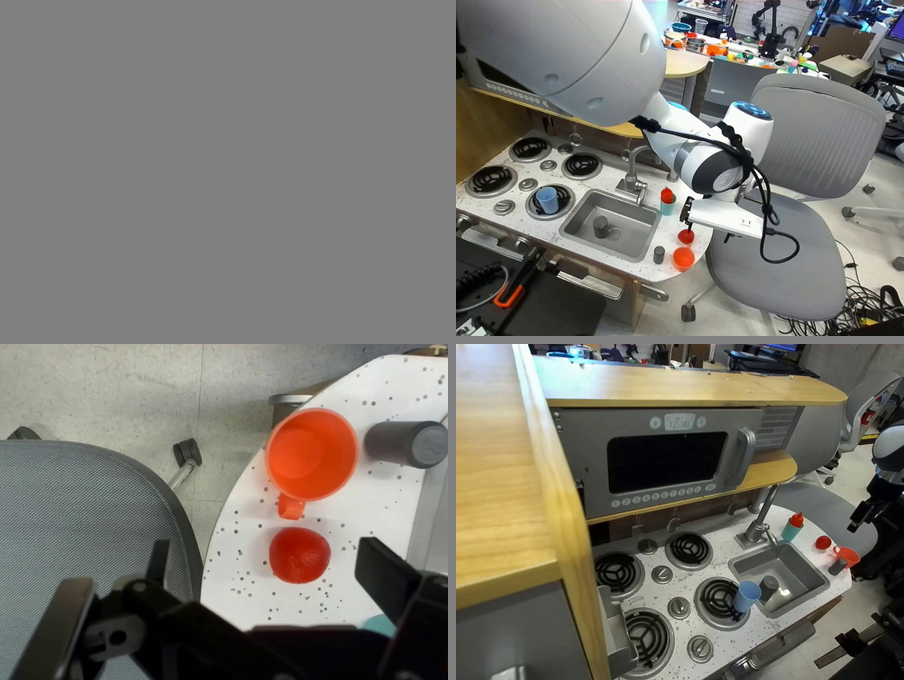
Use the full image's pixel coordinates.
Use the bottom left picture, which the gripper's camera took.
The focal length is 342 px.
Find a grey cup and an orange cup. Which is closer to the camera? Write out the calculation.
Grey cup: at (408, 443), depth ≈ 20.0 cm
Orange cup: at (310, 454), depth ≈ 25.3 cm
Depths: 20.0 < 25.3
Closer to the camera: grey cup
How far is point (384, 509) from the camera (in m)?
0.266
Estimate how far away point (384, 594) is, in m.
0.138
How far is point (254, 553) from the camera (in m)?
0.275
